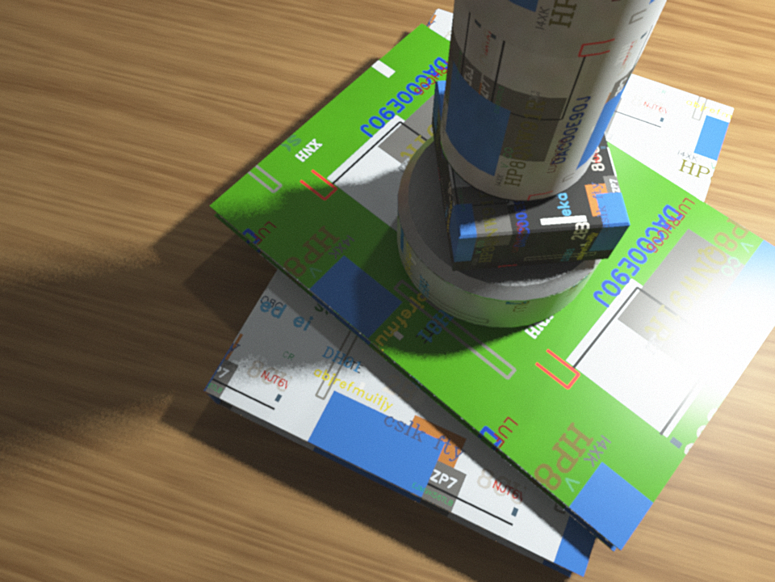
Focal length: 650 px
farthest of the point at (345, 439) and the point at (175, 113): point at (175, 113)
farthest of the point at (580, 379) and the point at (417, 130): point at (417, 130)
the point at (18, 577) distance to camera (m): 0.25
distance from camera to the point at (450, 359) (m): 0.26
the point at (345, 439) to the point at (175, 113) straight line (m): 0.21
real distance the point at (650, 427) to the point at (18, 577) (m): 0.25
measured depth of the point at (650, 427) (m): 0.25
